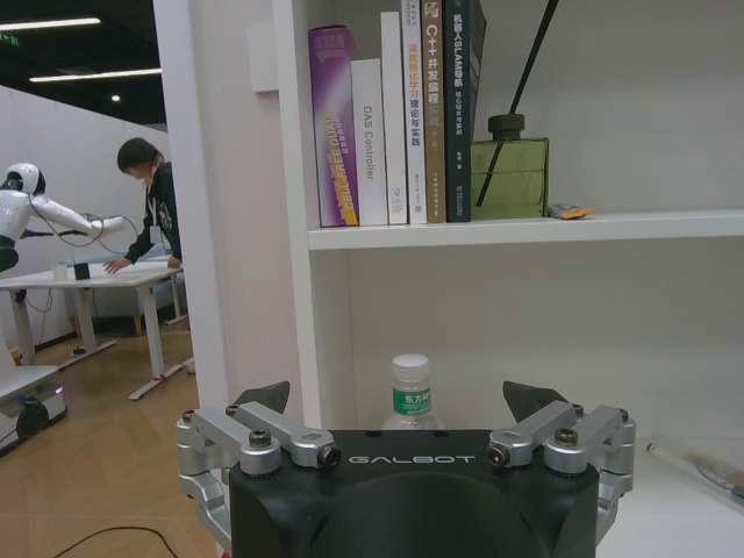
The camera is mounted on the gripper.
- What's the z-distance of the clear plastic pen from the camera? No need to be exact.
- 56cm
